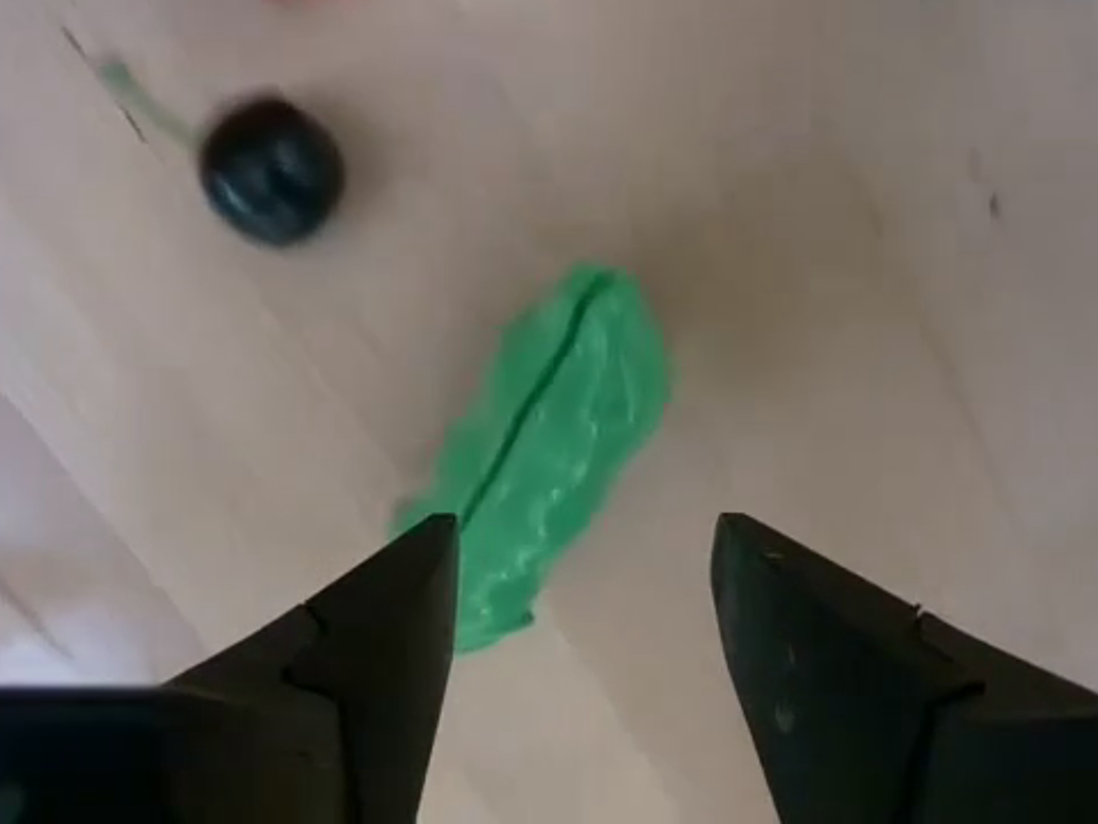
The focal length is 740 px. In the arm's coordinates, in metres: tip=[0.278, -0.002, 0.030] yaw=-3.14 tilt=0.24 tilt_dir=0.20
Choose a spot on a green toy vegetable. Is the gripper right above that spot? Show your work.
Green toy vegetable: at (545, 438)
Going straight down, the gripper lands at: (611, 484)
Error right in the image ≈ -0.011 m
Error up in the image ≈ 0.008 m
Image right, in the arm's axes = (cos(yaw), sin(yaw)) = (cos(-3.14), sin(-3.14)) = (-1.000, -0.002)
Image up, in the arm's axes = (-sin(yaw), cos(yaw)) = (0.002, -1.000)
Move = error right × image right + error up × image up = -0.011 × (-1.000, -0.002) + 0.008 × (0.002, -1.000) = (0.011, -0.008) m
New position = tip + move = (0.278, -0.002) + (0.011, -0.008) = (0.289, -0.010) m
Distance to move = √(0.011² + (-0.008)²) = 0.014 m
Lined up (within 0.02 m)? 0.014 < 0.02, so yes
